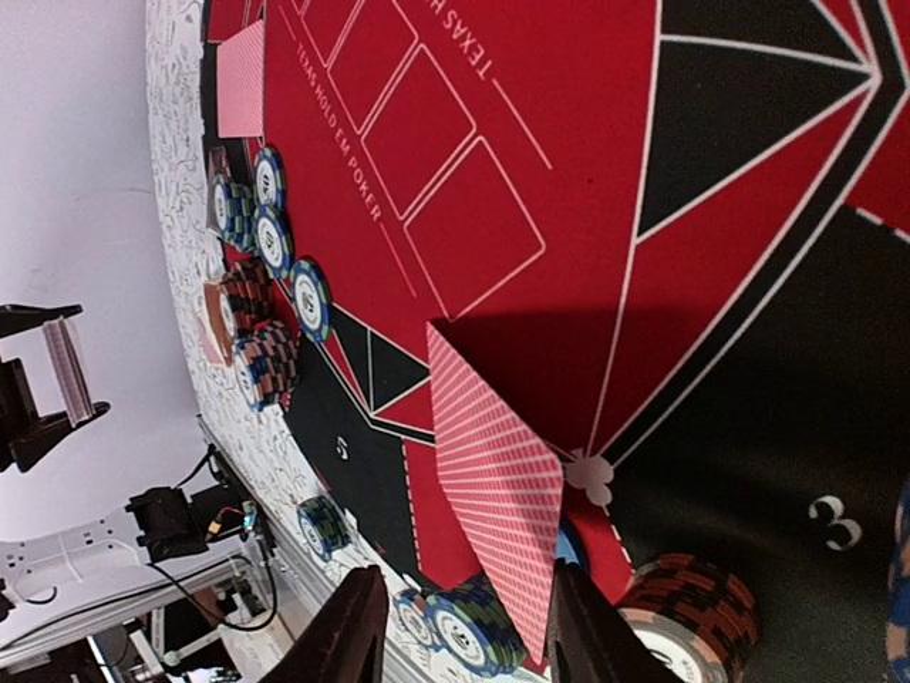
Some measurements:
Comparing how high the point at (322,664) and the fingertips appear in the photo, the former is lower.
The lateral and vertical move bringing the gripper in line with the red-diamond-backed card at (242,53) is 12.1 cm left and 13.7 cm up.
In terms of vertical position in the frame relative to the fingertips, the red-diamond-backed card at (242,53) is further up.
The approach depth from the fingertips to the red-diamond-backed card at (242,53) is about 20.6 cm.
